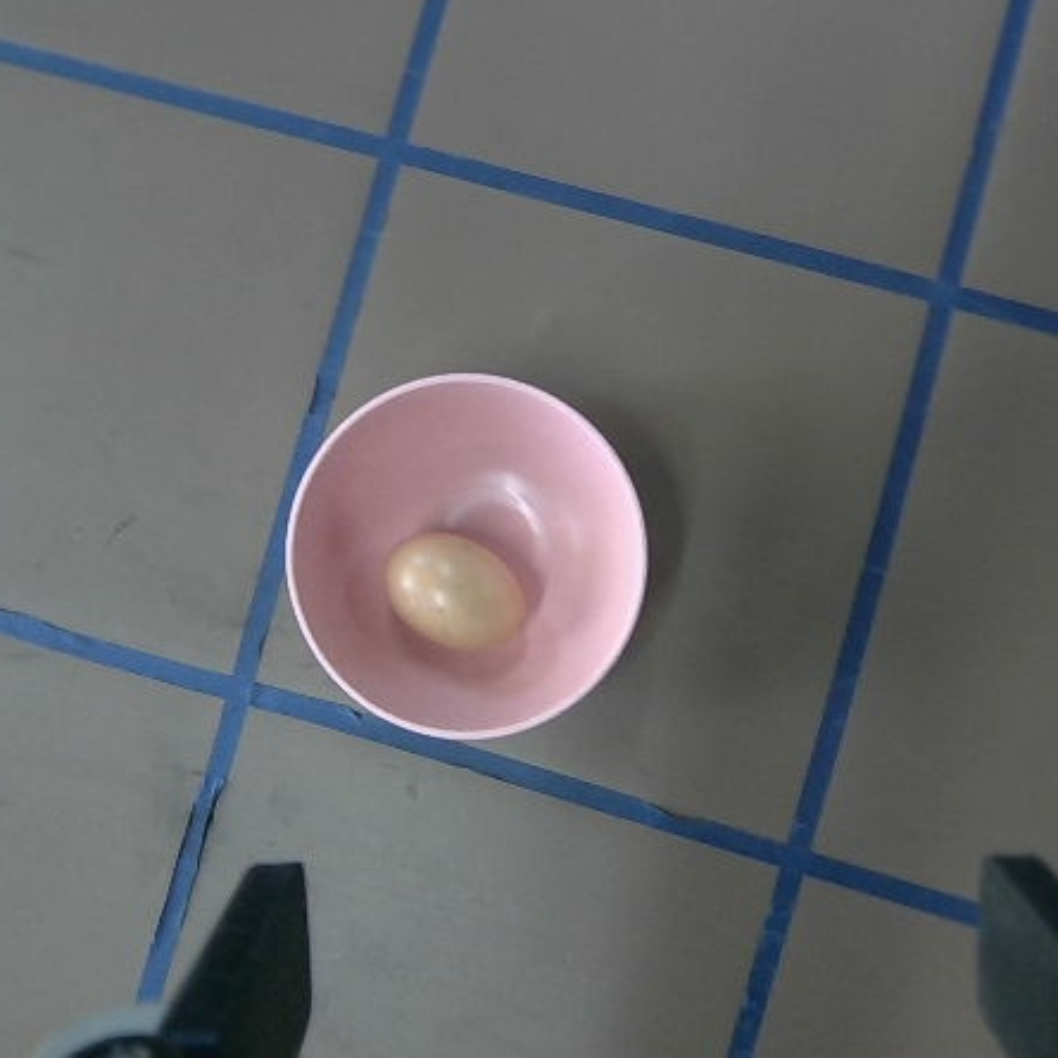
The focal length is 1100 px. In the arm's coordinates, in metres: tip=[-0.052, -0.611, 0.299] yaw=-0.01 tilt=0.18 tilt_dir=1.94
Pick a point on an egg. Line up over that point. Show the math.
Egg: at (452, 588)
Spot straight below the gripper: (629, 670)
Gap right in the image: about -0.068 m
Gap up in the image: about 0.036 m
Image right, in the arm's axes = (cos(yaw), sin(yaw)) = (cos(-0.01), sin(-0.01)) = (1.000, -0.010)
Image up, in the arm's axes = (-sin(yaw), cos(yaw)) = (0.010, 1.000)
Move = gap right * image right + gap up * image up = -0.068 * (1.000, -0.010) + 0.036 * (0.010, 1.000) = (-0.068, 0.037) m
Target = tip + move = (-0.052, -0.611) + (-0.068, 0.037) = (-0.120, -0.574) m
Length of the move = sqrt((-0.068)^2 + 0.037^2) = 0.077 m
Lined up before moving (within 0.02 m)? 0.077 >= 0.02, so no
